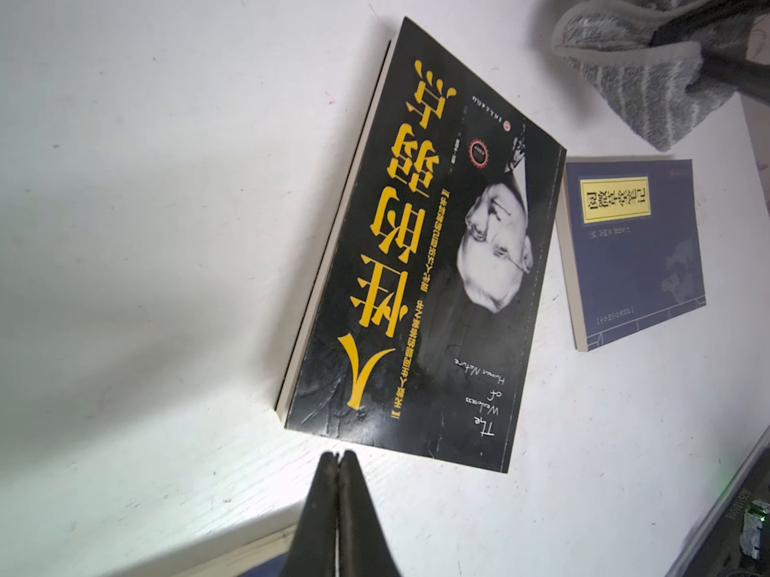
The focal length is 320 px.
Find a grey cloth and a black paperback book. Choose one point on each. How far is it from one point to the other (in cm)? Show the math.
Grey cloth: pixel (649, 82), depth ≈ 19.2 cm
Black paperback book: pixel (405, 375), depth ≈ 16.6 cm
Offset across the image ≈ 21.7 cm
Depth offset = 19.2 − 16.6 = 2.6 cm
Total distance = √(offset across the image² + depth offset²) = √(21.7² + 2.6²) = 21.9 cm
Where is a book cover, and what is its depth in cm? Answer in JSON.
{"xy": [627, 225], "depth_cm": 26.1}
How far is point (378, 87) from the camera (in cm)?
17.2
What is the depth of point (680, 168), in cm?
29.8
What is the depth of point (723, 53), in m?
0.17
